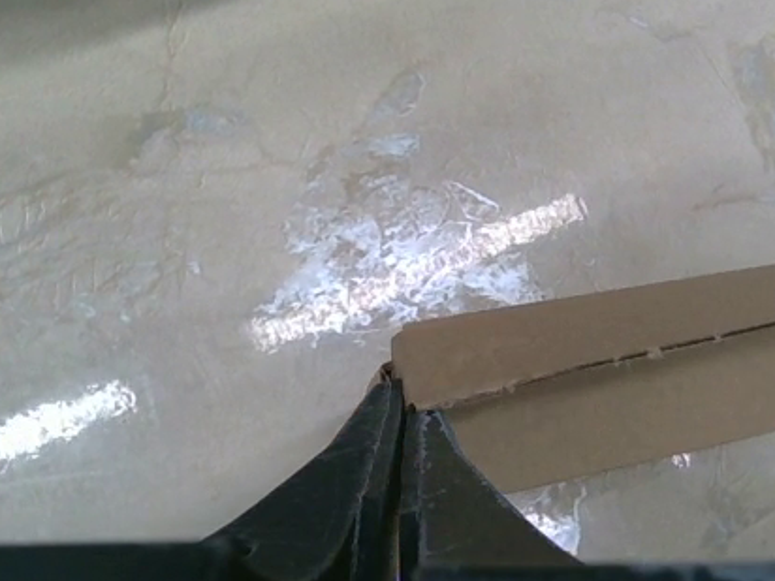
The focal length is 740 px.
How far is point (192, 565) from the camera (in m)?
0.034
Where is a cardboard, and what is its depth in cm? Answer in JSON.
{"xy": [587, 384], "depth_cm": 15.5}
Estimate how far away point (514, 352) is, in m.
0.149
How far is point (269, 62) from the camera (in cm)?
29.2
